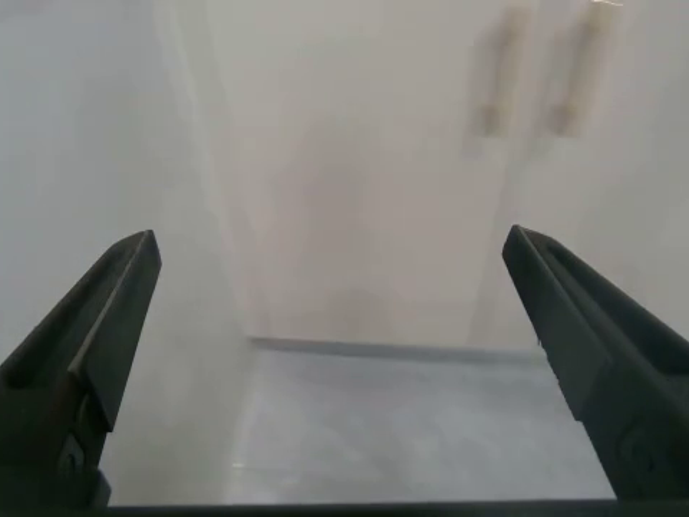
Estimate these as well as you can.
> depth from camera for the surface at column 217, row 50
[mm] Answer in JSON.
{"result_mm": 542}
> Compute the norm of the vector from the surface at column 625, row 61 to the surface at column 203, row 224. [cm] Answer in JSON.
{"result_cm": 54}
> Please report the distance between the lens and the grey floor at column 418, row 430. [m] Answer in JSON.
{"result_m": 0.88}
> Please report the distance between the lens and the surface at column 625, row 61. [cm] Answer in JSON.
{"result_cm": 54}
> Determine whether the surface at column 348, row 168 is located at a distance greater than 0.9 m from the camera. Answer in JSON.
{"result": false}
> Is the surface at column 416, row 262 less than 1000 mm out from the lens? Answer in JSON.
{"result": true}
